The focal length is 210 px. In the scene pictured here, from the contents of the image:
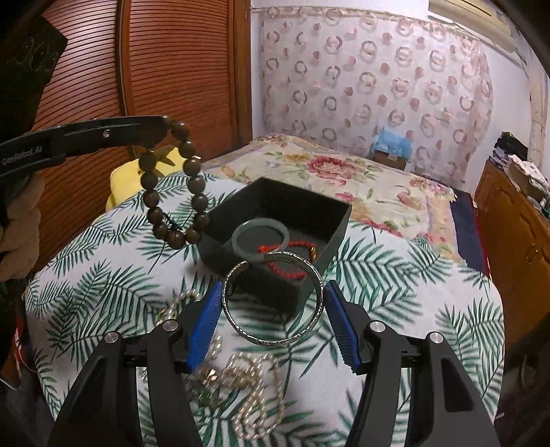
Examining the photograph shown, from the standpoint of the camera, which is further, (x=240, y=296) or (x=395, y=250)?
(x=395, y=250)

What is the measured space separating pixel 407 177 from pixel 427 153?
833 mm

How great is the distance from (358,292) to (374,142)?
194.5cm

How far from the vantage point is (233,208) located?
0.828 feet

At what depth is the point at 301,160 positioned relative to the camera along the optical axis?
1170mm

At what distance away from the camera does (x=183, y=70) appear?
748 mm

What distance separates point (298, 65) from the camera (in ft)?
5.153

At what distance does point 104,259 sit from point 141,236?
72mm

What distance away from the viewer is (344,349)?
0.244 ft

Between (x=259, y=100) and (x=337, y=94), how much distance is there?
851mm

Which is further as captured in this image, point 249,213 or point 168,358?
point 249,213

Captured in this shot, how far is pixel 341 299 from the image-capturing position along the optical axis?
3.73 inches

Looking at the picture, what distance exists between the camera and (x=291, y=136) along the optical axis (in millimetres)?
1379

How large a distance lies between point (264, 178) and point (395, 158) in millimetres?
1701

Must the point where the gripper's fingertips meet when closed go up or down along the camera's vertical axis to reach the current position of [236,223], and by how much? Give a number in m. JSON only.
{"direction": "up", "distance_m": 0.048}

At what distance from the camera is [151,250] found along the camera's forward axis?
0.842 ft

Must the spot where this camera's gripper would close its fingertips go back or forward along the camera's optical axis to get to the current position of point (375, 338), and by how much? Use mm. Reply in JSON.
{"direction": "back", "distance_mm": 62}

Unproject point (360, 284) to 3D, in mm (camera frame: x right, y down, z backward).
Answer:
(94, 57, -213)

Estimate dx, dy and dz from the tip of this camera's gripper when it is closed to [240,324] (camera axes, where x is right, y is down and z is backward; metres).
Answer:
(-0.032, 0.050, -0.055)

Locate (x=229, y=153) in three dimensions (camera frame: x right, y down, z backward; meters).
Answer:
(-0.259, -0.454, -1.156)

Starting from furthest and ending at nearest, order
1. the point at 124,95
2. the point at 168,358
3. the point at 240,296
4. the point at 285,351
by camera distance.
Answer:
1. the point at 124,95
2. the point at 240,296
3. the point at 285,351
4. the point at 168,358

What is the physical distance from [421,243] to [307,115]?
5.910 feet

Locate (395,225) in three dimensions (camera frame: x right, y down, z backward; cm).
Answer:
(46.7, -2.7, -72.0)

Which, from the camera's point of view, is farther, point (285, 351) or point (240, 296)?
point (240, 296)

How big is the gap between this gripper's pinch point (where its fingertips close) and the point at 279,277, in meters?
0.027

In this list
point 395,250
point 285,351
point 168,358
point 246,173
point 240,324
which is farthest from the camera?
point 246,173

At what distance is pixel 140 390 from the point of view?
122 millimetres
